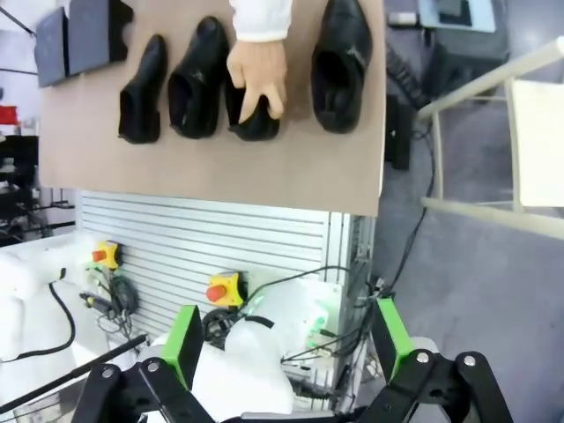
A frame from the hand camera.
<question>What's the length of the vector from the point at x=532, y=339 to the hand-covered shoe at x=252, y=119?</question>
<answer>The distance of the point at x=532, y=339 from the hand-covered shoe at x=252, y=119 is about 164.5 cm.</answer>
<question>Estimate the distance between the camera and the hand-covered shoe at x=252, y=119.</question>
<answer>The hand-covered shoe at x=252, y=119 sits 51.0 cm from the camera.</answer>
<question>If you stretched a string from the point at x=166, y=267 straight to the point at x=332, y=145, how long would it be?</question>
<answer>A string stretched from the point at x=166, y=267 to the point at x=332, y=145 would measure 64.7 cm.</answer>
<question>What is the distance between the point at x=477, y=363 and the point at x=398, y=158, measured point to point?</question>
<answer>The distance from the point at x=477, y=363 to the point at x=398, y=158 is 133.9 cm.</answer>
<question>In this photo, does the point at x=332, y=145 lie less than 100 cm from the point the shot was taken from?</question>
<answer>yes</answer>
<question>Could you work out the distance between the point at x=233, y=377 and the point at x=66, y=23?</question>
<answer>Measured in 3D, the distance from the point at x=233, y=377 to the point at x=66, y=23 is 106.2 cm.</answer>
